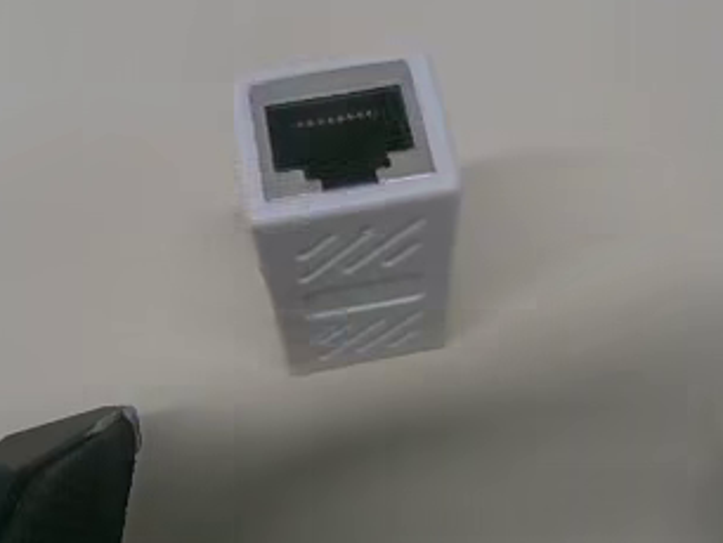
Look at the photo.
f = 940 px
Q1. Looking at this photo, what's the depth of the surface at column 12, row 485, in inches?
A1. About 3 inches

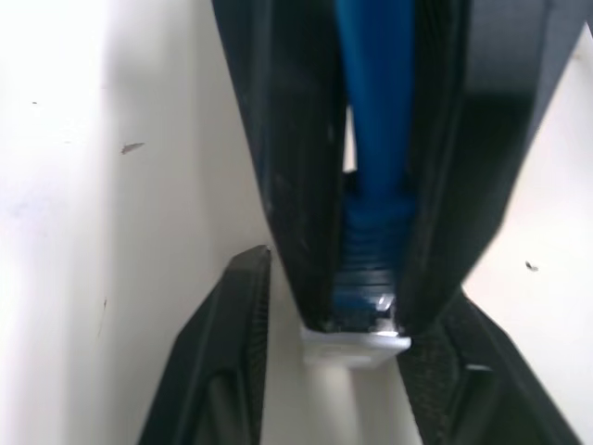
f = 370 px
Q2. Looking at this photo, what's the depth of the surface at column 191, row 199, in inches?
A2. About 4 inches

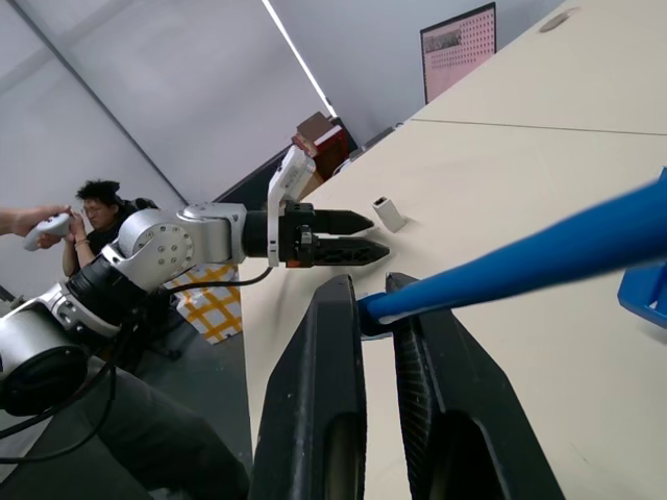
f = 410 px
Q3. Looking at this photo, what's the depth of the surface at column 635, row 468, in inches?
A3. About 7 inches

